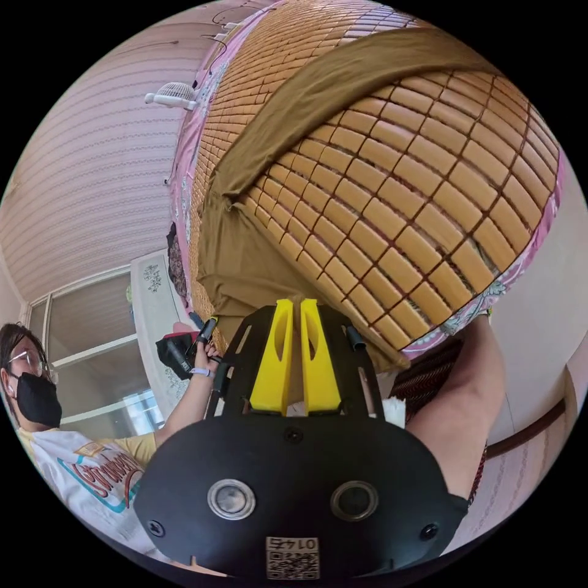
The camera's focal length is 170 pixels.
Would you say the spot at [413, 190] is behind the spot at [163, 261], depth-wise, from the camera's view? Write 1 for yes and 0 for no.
0
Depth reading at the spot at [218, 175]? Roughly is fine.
374 millimetres
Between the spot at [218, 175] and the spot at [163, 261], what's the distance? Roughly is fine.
1876 millimetres
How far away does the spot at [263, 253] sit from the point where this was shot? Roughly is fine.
295 millimetres
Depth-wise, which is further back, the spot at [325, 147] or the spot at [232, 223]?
the spot at [232, 223]
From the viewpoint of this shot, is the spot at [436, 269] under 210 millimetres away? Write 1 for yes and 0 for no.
1
